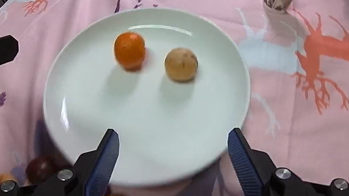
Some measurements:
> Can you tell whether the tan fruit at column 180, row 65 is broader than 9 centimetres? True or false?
False
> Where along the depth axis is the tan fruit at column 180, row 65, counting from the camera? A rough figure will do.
About 25 centimetres.
